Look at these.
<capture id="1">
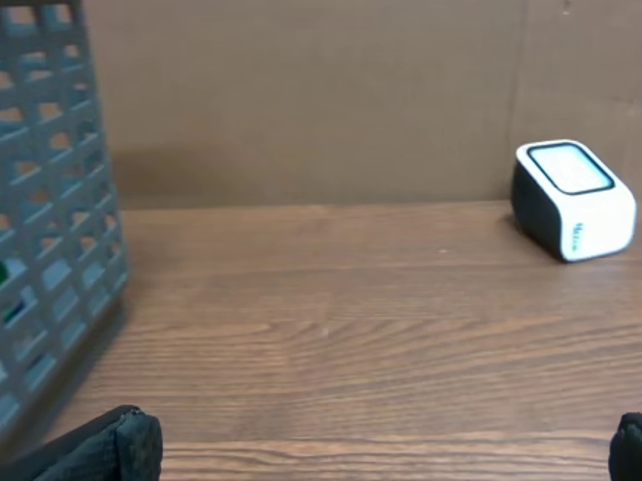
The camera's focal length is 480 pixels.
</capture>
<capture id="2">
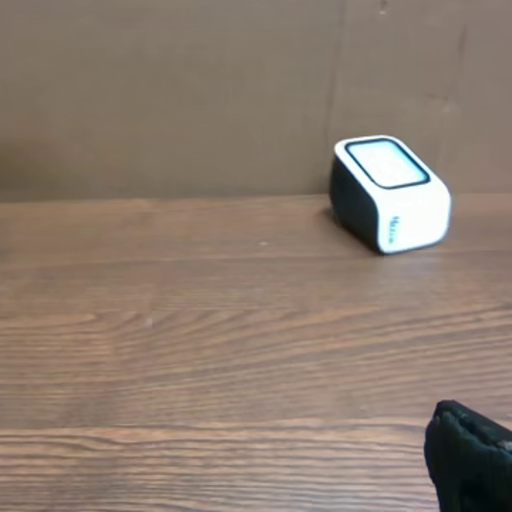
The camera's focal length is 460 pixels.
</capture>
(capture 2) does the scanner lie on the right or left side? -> Right
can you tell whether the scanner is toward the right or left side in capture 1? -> Right
